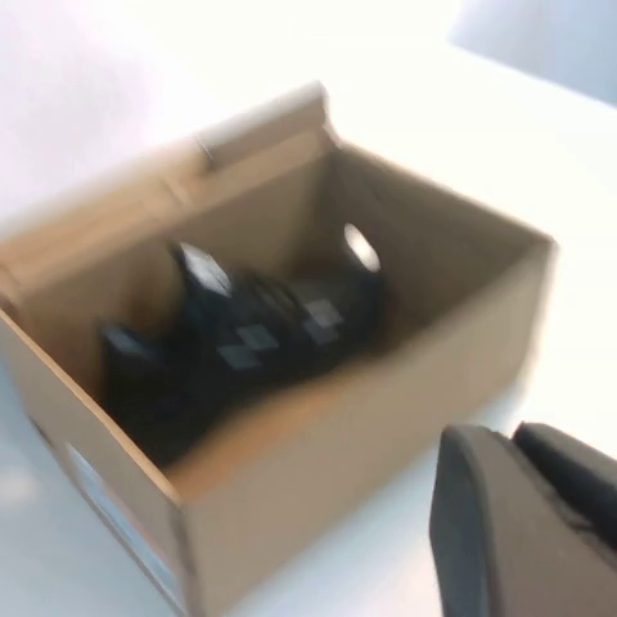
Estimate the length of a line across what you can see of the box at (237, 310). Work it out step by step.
Physical size ≈ 34.1 cm
Edges: (56, 454), (410, 174)
Size in pixels = √((410 − 56)² + (454 − 174)²) = 451 px
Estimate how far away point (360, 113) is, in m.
0.946
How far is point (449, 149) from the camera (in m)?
0.861
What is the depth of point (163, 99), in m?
0.819
